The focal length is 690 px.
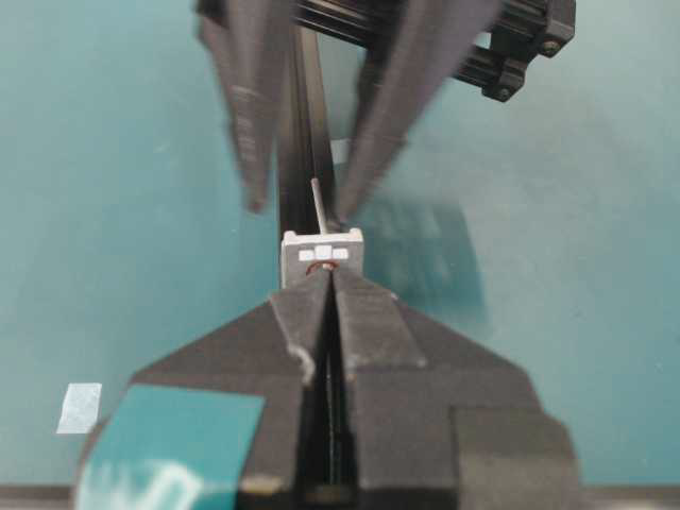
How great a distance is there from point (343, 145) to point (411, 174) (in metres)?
0.04

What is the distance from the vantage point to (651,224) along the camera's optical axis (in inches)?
10.80

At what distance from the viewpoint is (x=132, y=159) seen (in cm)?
29.0

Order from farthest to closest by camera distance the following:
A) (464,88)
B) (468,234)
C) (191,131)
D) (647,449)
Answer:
(464,88) → (191,131) → (468,234) → (647,449)

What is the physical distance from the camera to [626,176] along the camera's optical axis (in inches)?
11.70

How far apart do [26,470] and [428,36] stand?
0.15m

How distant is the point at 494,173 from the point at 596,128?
6.7cm

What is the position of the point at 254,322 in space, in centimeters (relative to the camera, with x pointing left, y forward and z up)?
(1.2, 10.5, -0.9)

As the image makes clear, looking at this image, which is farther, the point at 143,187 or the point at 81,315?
the point at 143,187

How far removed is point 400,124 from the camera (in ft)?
0.50

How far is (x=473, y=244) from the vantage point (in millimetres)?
261

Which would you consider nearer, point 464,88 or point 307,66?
point 307,66

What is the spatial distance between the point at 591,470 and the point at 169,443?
15.9 cm

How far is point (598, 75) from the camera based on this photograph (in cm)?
36.2

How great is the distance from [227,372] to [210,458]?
0.02 metres

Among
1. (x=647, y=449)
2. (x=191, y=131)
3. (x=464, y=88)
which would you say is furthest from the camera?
(x=464, y=88)

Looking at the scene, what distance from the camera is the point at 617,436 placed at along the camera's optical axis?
203 mm

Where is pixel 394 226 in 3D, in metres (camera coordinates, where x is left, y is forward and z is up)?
(-0.023, 0.267, 0.015)

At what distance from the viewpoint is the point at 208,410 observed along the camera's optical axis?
7.3cm

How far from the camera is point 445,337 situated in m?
0.10

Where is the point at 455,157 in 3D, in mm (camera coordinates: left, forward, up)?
(-52, 302, 47)

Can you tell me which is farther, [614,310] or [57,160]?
[57,160]

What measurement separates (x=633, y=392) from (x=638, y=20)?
0.945 feet
